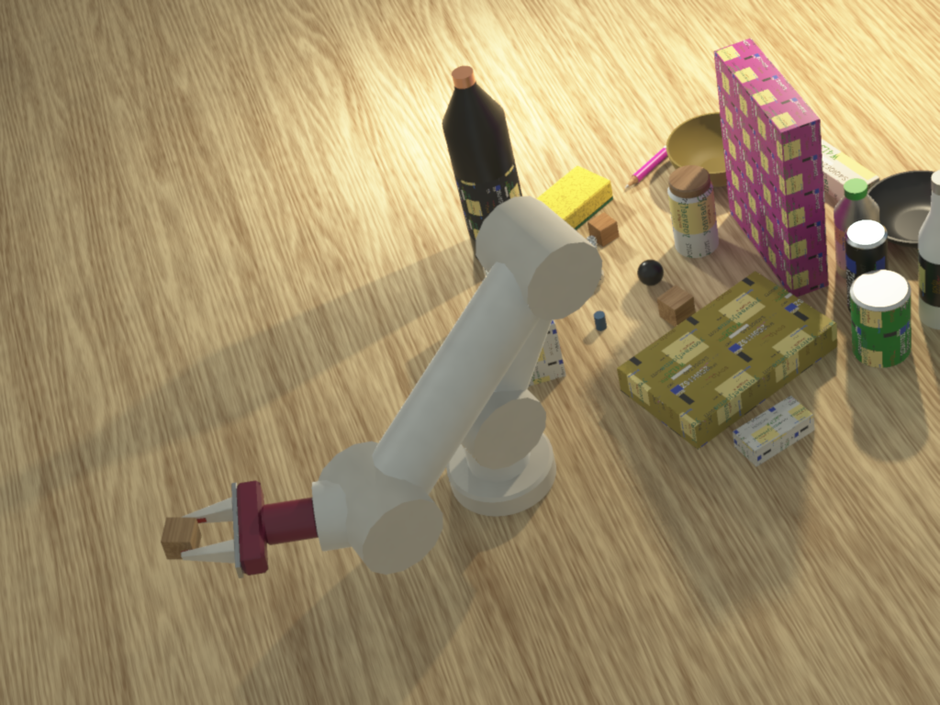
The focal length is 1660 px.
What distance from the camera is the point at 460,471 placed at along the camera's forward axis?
6.864 feet

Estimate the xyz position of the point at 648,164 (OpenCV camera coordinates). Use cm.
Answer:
(26.6, -28.0, 248.2)

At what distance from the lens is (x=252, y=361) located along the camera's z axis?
2.361 meters

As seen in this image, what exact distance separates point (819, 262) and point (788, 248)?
5.8 cm

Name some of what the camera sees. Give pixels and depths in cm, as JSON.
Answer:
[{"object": "bottle", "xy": [478, 151], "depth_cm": 226.0}, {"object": "sponge", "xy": [578, 196], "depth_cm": 242.5}]

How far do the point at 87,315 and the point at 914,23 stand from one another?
4.479 ft

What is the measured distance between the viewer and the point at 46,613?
6.893ft

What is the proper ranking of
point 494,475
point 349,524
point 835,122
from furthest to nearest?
point 835,122 > point 494,475 > point 349,524

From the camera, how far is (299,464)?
2.202 m

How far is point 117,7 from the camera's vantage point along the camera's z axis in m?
3.123

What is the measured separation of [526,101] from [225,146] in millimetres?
503

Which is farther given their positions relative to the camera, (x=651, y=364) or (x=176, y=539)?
(x=651, y=364)

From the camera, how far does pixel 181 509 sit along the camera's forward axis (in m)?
2.185

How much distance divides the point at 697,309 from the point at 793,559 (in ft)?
1.461

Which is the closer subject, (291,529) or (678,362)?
(291,529)

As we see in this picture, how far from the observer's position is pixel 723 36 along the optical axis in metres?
2.699

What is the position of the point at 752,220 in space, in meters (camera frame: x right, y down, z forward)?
(0.390, -0.182, 2.299)

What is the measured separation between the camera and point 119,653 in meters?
2.034
